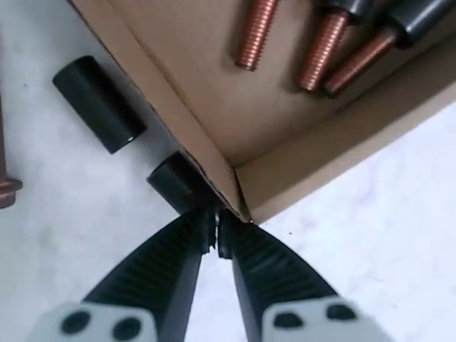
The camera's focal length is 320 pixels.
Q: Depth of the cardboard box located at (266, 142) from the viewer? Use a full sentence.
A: Along the camera's viewing axis, the cardboard box located at (266, 142) is 5.9 inches out.
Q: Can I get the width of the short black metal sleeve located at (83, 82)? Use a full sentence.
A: From the image, the width of the short black metal sleeve located at (83, 82) is estimated at 0.7 inches.
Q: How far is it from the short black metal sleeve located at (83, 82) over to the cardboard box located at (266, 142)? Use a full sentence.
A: The short black metal sleeve located at (83, 82) and the cardboard box located at (266, 142) are 3.2 inches apart.
